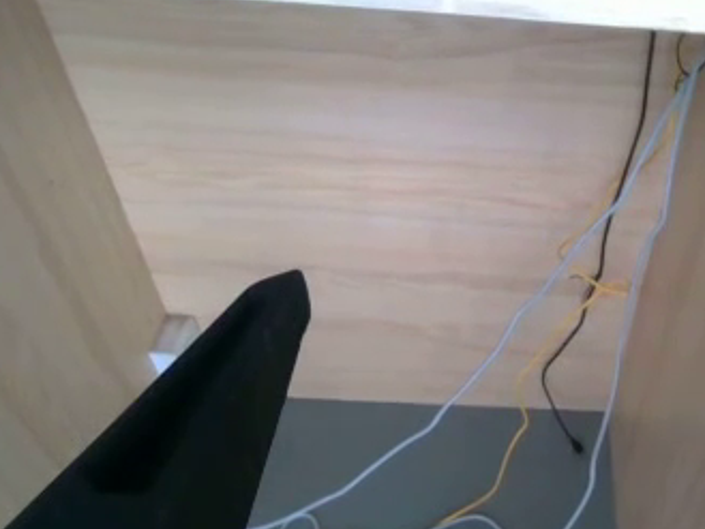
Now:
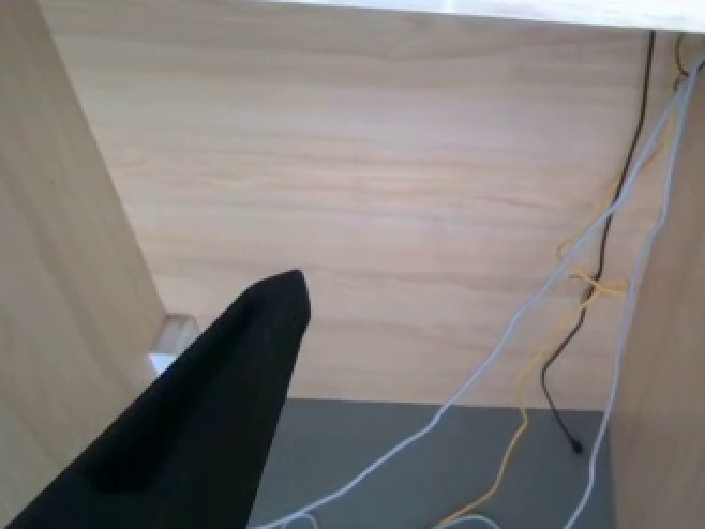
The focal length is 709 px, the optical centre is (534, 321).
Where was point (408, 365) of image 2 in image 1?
[408, 365]
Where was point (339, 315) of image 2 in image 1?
[340, 315]
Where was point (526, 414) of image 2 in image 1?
[526, 414]
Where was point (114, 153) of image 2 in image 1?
[115, 152]
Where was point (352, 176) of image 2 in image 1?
[352, 176]
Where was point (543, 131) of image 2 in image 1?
[543, 131]
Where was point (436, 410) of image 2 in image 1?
[436, 410]
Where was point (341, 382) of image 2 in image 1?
[341, 382]
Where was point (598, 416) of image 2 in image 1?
[599, 417]
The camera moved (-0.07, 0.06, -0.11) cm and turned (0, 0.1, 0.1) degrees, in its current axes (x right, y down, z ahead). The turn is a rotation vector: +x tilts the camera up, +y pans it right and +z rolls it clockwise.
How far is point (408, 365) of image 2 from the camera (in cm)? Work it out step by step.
In image 1: (408, 365)
Lens distortion: small
Corrected for the turn = (408, 365) rotated by (0, -0.1, -0.1) degrees = (407, 365)
Parallax in x = 407 - 408 = -1 px, too small to triangulate
Depth by eye ≈ 128.6 cm
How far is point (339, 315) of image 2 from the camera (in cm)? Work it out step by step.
In image 1: (340, 315)
Lens distortion: small
Corrected for the turn = (340, 315) rotated by (0, -0.1, -0.1) degrees = (339, 315)
Parallax in x = 339 - 339 = 0 px, too small to triangulate
Depth by eye ≈ 119.3 cm
